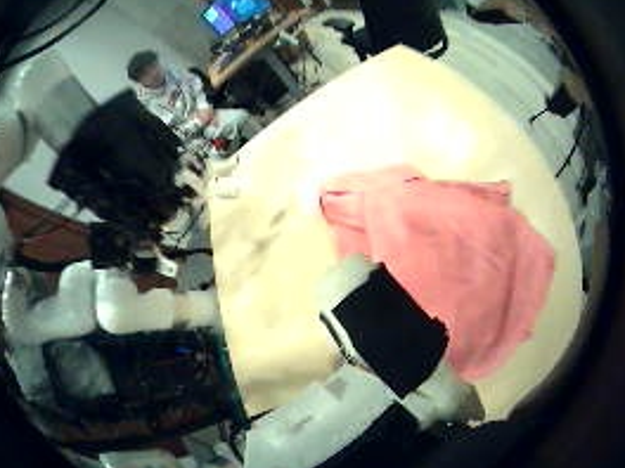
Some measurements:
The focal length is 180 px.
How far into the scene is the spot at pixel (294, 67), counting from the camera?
Somewhere near 65.5 in.
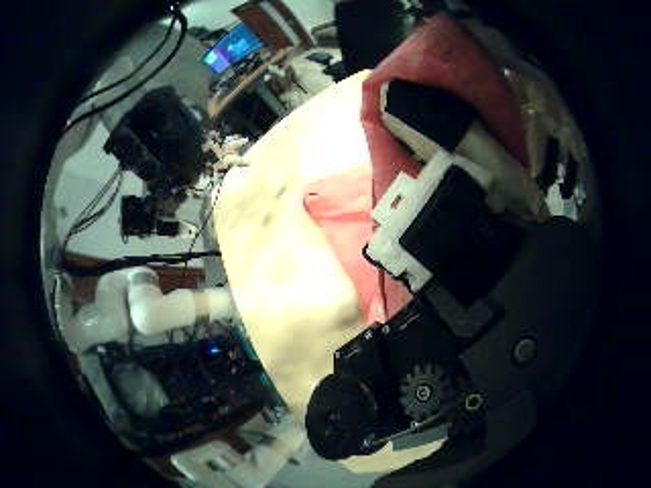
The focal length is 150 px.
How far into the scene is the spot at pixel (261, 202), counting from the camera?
Somewhere near 15.3 in.
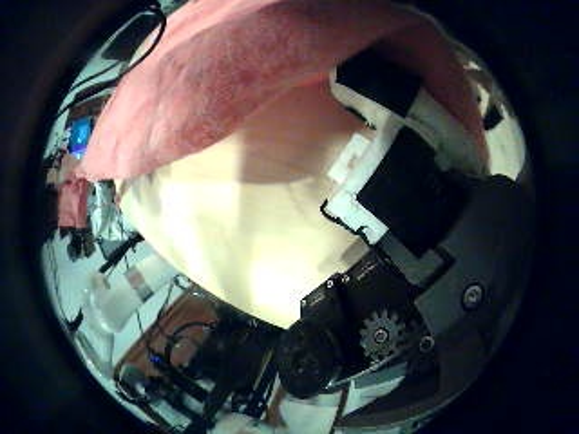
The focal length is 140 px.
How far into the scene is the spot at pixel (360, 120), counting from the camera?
Somewhere near 2.4 in.
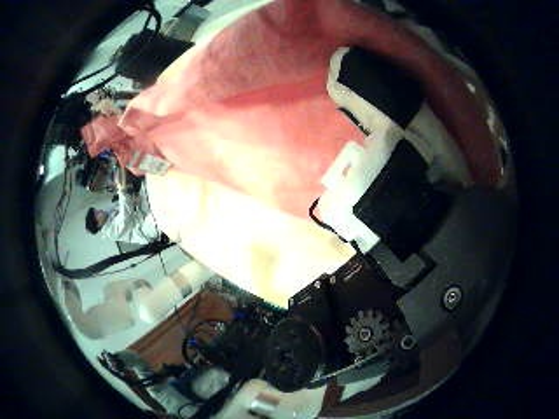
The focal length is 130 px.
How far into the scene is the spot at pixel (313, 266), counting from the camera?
Somewhere near 8.9 in.
